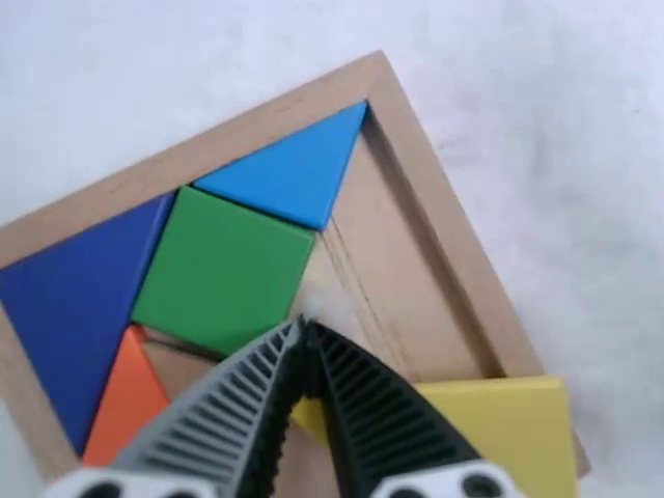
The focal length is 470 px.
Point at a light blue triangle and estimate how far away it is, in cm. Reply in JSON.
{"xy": [291, 171], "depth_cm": 11.4}
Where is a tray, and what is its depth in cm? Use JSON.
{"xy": [442, 213], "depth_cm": 11.9}
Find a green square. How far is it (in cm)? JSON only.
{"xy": [223, 269], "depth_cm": 11.3}
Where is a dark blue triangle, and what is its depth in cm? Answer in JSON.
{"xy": [63, 302], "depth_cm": 11.1}
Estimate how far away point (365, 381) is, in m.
0.103
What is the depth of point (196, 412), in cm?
9.2
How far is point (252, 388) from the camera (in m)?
0.099
